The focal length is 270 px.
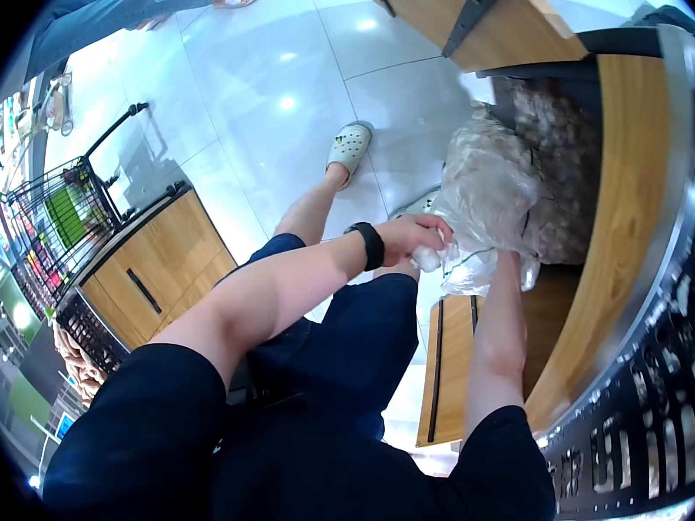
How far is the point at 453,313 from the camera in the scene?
1064 millimetres

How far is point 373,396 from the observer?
0.436m

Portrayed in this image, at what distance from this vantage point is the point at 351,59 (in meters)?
0.681

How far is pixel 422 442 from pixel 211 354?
84.2 centimetres

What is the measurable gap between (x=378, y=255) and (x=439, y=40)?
656 mm

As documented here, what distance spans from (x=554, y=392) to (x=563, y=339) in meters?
0.085

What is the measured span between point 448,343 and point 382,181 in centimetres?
68.5

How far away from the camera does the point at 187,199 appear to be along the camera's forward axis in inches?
46.79

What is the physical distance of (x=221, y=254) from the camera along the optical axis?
4.468ft

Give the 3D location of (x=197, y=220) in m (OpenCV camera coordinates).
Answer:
(-0.803, -0.208, 1.242)

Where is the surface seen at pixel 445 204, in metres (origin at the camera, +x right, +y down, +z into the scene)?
(0.160, -0.093, 0.409)

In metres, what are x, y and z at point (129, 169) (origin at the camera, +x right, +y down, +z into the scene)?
(-1.573, -0.635, 1.332)

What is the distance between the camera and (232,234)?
1.331 meters

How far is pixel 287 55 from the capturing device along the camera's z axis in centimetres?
71.3

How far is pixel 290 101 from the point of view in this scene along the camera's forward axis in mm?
830

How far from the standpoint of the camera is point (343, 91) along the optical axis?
0.768 m

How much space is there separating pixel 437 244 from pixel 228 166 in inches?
42.21

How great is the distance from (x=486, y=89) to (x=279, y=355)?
2.986ft
